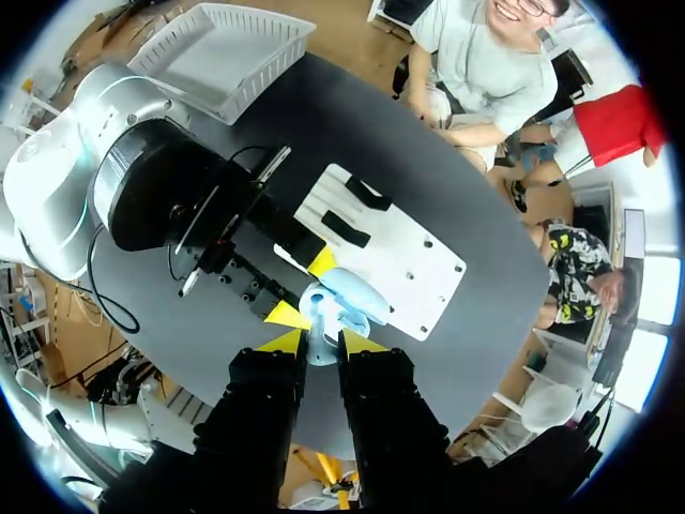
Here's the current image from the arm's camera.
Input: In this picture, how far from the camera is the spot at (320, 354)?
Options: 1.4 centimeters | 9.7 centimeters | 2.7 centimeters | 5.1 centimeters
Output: 9.7 centimeters
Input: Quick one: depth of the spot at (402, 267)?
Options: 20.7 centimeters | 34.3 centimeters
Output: 34.3 centimeters
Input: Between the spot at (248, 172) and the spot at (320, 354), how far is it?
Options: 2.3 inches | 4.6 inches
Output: 4.6 inches
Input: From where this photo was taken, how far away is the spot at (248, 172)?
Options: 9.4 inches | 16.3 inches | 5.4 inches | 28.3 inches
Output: 5.4 inches
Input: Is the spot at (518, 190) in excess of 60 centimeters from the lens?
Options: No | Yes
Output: Yes
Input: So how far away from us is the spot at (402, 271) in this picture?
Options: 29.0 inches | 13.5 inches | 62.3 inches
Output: 13.5 inches
